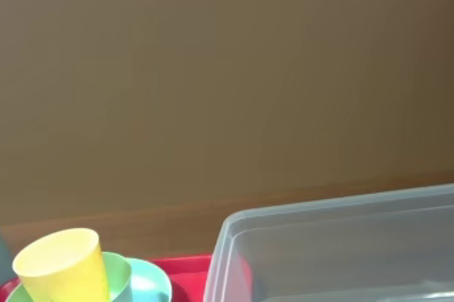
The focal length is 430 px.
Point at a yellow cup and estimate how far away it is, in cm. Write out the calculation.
Location: (60, 265)
Endpoints: (27, 292), (101, 260)
Size in the image = √((101 − 27)² + (292 − 260)²) = 81 px
True size ≈ 6.4 cm
Depth = focal length × true size / size in the image = 430 × 6.4 / 81 = 34.0 cm
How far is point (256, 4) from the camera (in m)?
0.517
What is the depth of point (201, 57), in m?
0.553
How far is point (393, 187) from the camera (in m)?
0.564
